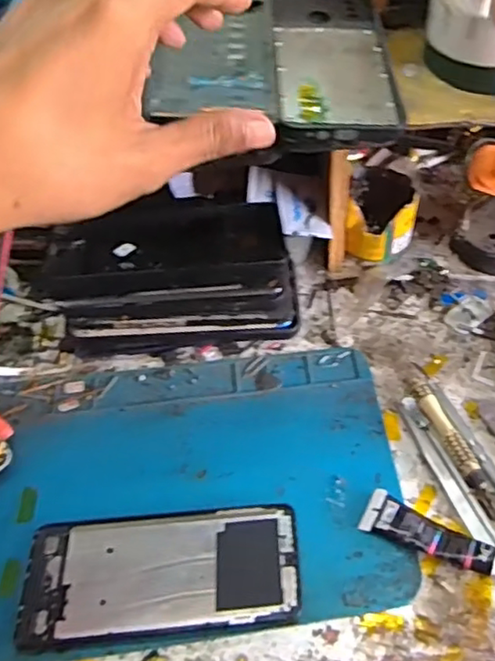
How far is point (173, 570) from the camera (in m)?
0.37
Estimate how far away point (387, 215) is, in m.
0.51
